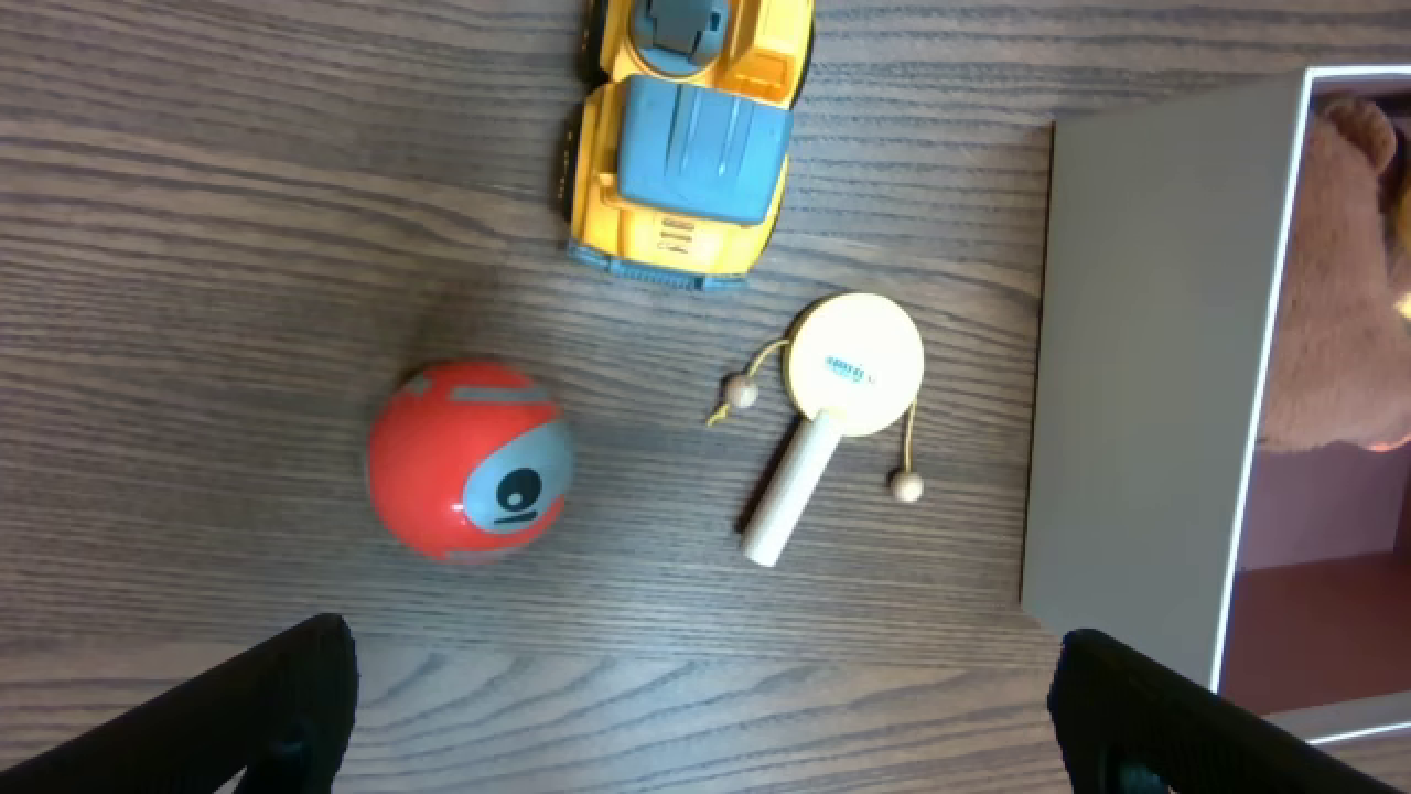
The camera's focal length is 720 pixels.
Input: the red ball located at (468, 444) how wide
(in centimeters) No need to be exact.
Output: 5
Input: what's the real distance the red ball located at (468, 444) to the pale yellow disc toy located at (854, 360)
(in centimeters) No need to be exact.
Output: 13
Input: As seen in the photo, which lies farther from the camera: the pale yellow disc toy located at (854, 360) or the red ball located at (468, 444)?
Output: pale yellow disc toy
